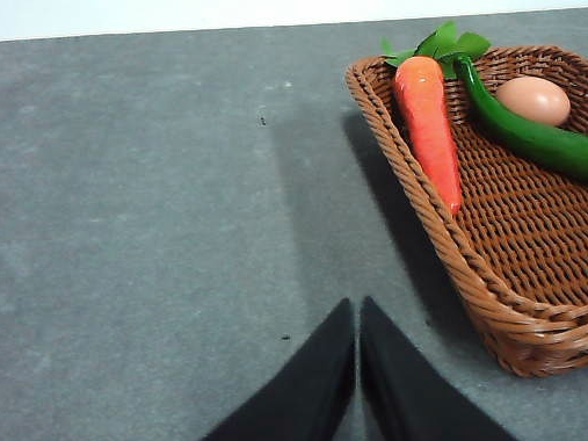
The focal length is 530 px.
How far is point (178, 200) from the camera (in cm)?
37.1
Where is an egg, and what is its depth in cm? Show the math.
Position in the image: (534, 99)
Endpoints: (500, 87), (569, 110)
Span in pixels = √((569 - 500)² + (110 - 87)²) = 73 px
Actual span ≈ 5.6 cm
Distance from the camera = focal length · actual span / span in pixels = 530 · 5.6 / 73 = 40.7 cm
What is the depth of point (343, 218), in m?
0.355
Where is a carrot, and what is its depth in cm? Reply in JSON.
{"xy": [430, 128], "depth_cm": 35.9}
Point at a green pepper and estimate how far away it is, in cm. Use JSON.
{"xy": [546, 144], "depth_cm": 37.2}
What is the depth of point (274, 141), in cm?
44.6
